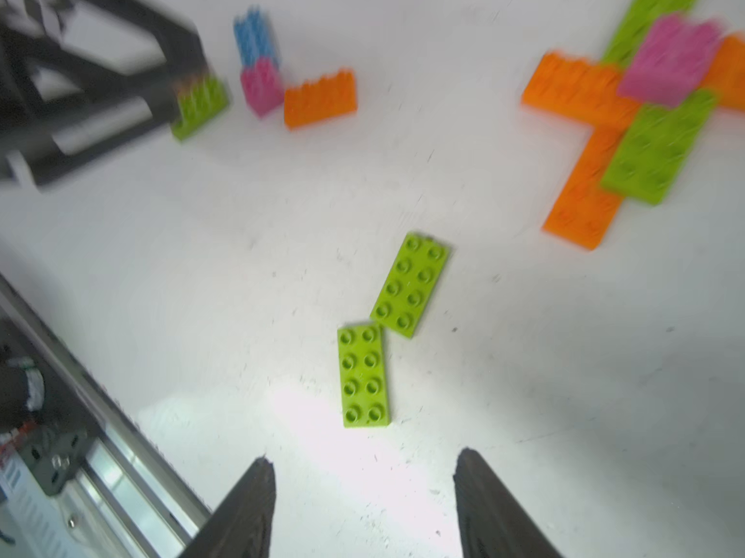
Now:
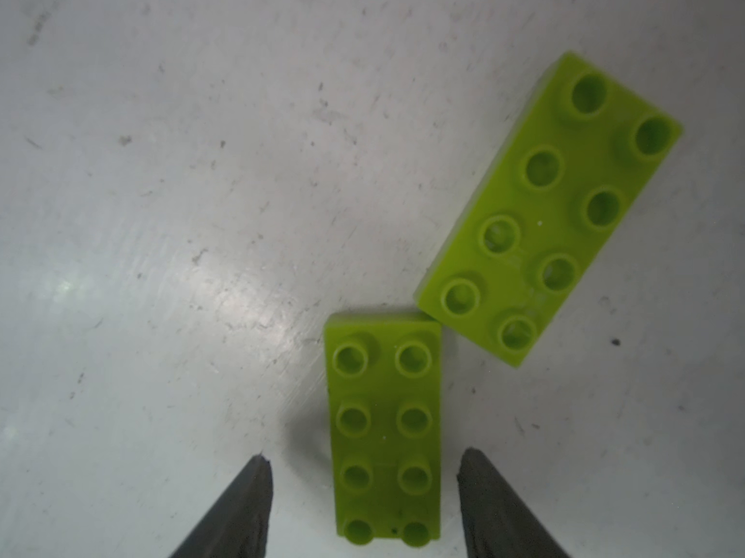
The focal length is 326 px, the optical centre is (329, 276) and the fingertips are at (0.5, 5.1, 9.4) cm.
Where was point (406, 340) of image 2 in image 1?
[364, 329]
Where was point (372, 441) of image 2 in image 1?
[354, 372]
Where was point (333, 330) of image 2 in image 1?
[339, 330]
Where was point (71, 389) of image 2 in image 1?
[240, 372]
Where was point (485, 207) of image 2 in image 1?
[388, 280]
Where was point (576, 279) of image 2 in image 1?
[421, 300]
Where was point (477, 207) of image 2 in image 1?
[385, 280]
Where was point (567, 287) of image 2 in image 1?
[417, 303]
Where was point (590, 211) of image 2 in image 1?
[419, 277]
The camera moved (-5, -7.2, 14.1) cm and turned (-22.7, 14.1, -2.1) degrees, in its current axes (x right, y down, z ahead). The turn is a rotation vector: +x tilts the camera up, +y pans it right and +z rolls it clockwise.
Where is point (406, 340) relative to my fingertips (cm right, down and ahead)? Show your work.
In image 1: (364, 329)
Lens distortion: small
Without the rotation = (364, 329) rotated by (22.7, -14.1, 2.1) degrees = (283, 197)
Disparity in y = 197 − 340 = -143 px
Pixels from centre = 197 − 276 = -79 px
Depth = (focal length × move down − pixels from centre × move ahead) / disparity = (326 × (-7.2) − (-79) × 14.1) / (-143) = (-2347.2 − (-1113.9)) / (-143) = -1233.3 / (-143) = 8.6 cm
Right of the camera = (x − centre x) × depth / focal length = (406 − 329) × 8.6 / 326 = 2.0 cm
Down from the camera = (y − centre y) × depth / focal length = (340 − 276) × 8.6 / 326 = 1.7 cm
From the fingertips = (right, down, depth) − fingertips = (2.0, 1.7, 8.6) − (0.5, 5.1, 9.4) = (1.5, -3.4, -0.8) cm
If I closed now, would that point be between the fingertips? no
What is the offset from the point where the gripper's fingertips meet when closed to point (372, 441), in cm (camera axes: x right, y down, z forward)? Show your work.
In image 1: (354, 372)
Lens distortion: small
Without the rotation = (354, 372) rotated by (22.7, -14.1, 2.1) degrees = (272, 239)
Disparity in y = 239 − 441 = -202 px
Pixels from centre = 239 − 276 = -37 px
Depth = (focal length × move down − pixels from centre × move ahead) / disparity = (326 × (-7.2) − (-37) × 14.1) / (-202) = (-2347.2 − (-521.7)) / (-202) = -1825.5 / (-202) = 9.0 cm
Right of the camera ≈ 1.2 cm
Down from the camera ≈ 4.3 cm
From the fingertips = (right, down, depth) − fingertips = (1.2, 4.3, 9.0) − (0.5, 5.1, 9.4) = (0.7, -0.8, -0.4) cm
If I closed now, would that point be between the fingertips? yes
